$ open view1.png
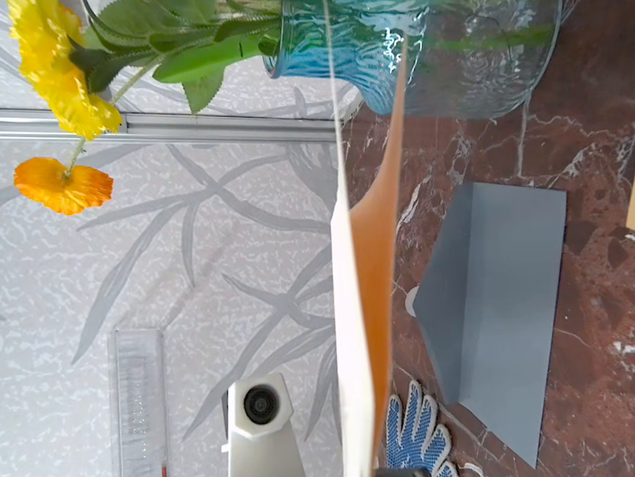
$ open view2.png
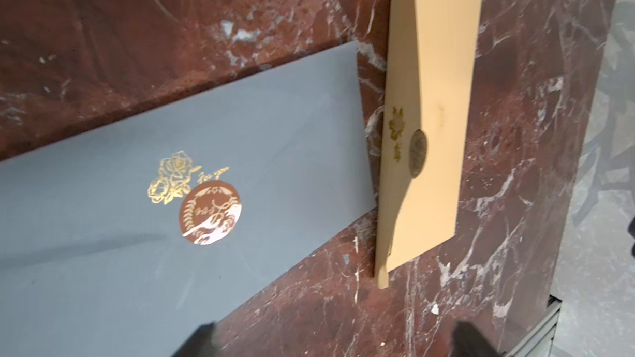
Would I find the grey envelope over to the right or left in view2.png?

left

